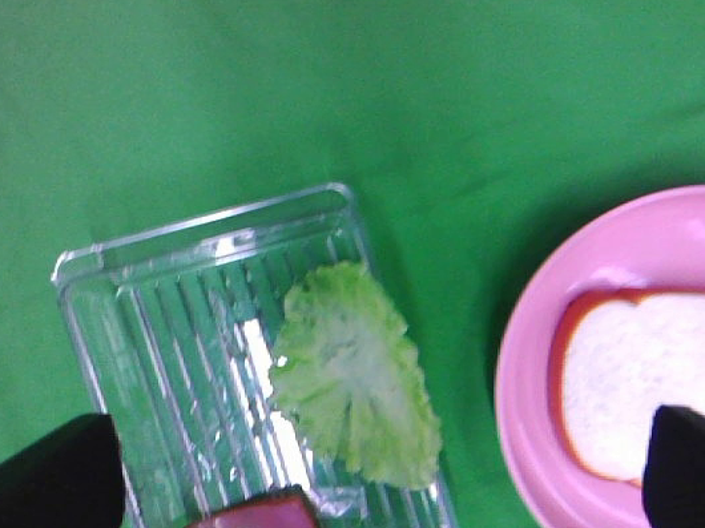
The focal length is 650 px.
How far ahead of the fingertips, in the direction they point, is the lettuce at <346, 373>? 19.0 centimetres.
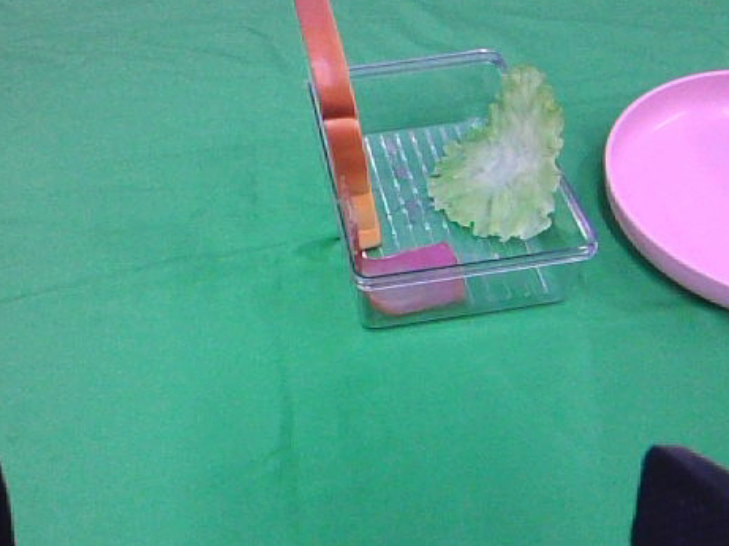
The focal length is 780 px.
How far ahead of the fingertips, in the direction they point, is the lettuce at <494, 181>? 39.3 centimetres.
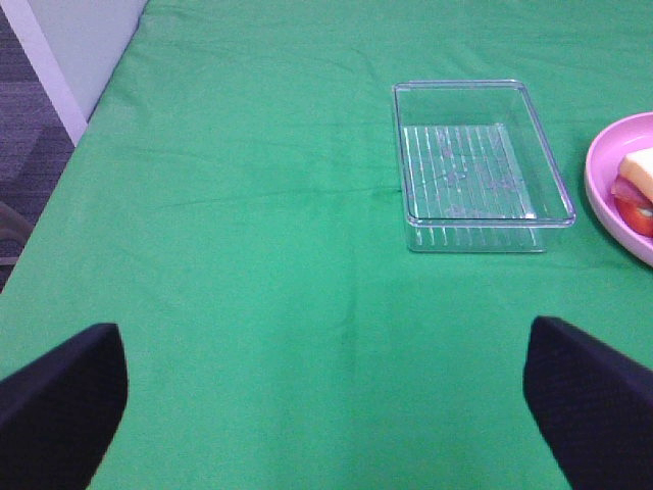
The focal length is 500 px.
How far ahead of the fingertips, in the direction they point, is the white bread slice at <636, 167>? 32.5 centimetres.
